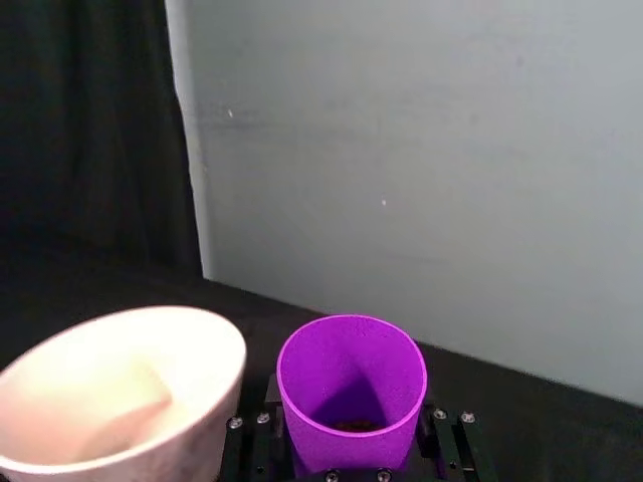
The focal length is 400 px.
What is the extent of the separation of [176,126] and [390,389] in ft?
2.498

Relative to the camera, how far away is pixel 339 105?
656 mm

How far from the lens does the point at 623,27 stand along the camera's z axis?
451mm

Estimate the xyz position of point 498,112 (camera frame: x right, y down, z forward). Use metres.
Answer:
(0.245, -0.177, 0.541)

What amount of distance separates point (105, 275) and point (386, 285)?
0.450 meters

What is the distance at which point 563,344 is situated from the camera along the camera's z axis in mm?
601

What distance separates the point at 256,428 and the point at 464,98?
1.803ft

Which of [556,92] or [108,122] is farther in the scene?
[108,122]

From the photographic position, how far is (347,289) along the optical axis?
76.5 centimetres

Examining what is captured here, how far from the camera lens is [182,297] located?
0.453 meters

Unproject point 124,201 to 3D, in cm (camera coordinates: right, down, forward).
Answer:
(-40.4, -8.3, 80.8)

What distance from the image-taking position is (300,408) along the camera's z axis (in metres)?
0.160

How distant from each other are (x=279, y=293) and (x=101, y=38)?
23.04 inches

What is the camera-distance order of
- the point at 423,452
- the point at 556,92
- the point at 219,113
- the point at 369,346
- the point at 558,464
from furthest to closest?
the point at 219,113
the point at 556,92
the point at 558,464
the point at 369,346
the point at 423,452

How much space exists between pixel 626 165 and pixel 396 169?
301mm

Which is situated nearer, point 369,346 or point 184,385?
point 369,346

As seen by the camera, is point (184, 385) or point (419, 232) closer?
point (184, 385)

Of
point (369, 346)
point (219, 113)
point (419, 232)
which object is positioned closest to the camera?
point (369, 346)

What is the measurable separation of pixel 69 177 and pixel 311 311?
60.4 centimetres

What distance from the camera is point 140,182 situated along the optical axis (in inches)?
31.69

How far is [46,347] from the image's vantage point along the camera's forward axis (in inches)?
9.47

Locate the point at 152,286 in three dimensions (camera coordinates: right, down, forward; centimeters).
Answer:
(-20.6, 5.5, 48.1)

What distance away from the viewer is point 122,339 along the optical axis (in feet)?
0.892
